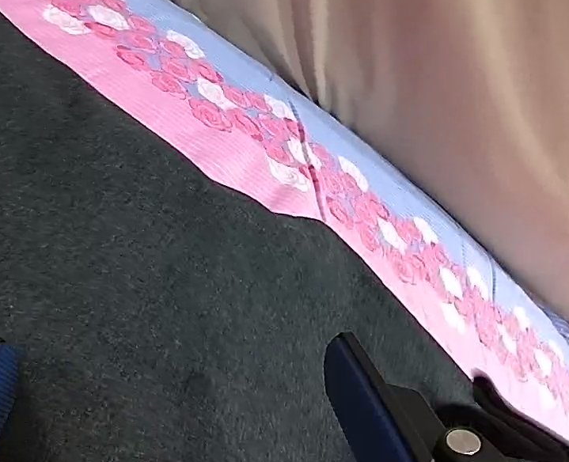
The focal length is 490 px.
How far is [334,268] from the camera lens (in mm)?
264

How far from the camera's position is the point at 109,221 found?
7.17 inches

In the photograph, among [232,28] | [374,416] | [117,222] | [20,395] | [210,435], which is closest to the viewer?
[374,416]

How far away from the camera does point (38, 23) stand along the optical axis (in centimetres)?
26.8

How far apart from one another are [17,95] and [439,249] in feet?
1.381

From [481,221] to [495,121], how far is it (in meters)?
0.142

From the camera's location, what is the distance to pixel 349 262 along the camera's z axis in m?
0.278

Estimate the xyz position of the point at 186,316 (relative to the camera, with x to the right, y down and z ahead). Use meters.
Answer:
(-0.037, 0.033, 0.183)

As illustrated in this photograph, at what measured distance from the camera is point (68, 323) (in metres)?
0.141

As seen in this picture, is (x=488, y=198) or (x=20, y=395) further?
(x=488, y=198)

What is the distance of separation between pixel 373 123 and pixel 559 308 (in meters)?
0.414

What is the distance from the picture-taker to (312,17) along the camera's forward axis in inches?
18.00

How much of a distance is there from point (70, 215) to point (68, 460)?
0.091m

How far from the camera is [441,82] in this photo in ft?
1.486

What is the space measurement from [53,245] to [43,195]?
24mm

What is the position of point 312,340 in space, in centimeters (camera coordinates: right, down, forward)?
(1.4, 5.1, 22.6)

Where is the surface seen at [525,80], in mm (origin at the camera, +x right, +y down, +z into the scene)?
(238, -137, 417)

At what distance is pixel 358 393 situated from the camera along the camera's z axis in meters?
0.100

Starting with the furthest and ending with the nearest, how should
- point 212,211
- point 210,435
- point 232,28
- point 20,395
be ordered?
point 232,28, point 212,211, point 210,435, point 20,395

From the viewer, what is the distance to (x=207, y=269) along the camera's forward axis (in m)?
0.205

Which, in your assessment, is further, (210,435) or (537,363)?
(537,363)

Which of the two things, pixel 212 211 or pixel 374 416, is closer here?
pixel 374 416

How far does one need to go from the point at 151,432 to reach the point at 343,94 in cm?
44.1
